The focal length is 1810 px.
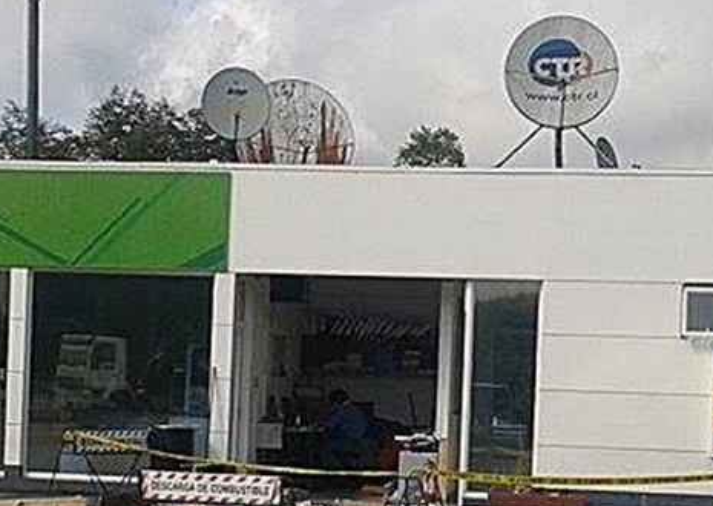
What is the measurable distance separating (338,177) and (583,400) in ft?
12.4

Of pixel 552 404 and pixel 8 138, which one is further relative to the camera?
pixel 8 138

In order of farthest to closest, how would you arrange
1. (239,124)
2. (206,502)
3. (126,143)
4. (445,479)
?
1. (126,143)
2. (239,124)
3. (445,479)
4. (206,502)

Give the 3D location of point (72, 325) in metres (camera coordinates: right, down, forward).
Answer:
(-3.38, 0.86, 21.40)

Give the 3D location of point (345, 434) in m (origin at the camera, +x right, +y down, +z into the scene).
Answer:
(-0.14, 2.39, 23.72)

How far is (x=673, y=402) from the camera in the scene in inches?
792

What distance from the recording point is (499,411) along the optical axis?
68.2ft

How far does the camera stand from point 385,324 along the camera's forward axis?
26165 millimetres

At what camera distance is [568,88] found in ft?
71.1

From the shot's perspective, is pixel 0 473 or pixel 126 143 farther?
pixel 126 143

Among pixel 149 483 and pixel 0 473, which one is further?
pixel 0 473

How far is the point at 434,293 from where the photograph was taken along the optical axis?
2507 centimetres

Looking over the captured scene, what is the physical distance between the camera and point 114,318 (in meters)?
21.3

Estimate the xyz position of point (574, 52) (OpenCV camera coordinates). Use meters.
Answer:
(2.58, -2.37, 21.73)

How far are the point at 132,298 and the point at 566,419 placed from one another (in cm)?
527

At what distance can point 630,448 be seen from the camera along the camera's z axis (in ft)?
66.4

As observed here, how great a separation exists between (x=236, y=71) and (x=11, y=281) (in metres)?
4.20

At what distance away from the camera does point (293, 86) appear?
24578mm

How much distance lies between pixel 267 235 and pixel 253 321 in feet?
5.06

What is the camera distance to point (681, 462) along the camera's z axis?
2010 centimetres

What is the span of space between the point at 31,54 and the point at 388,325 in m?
11.6

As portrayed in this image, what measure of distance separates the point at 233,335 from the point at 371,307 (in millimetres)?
4791

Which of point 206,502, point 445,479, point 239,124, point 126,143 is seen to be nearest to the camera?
point 206,502
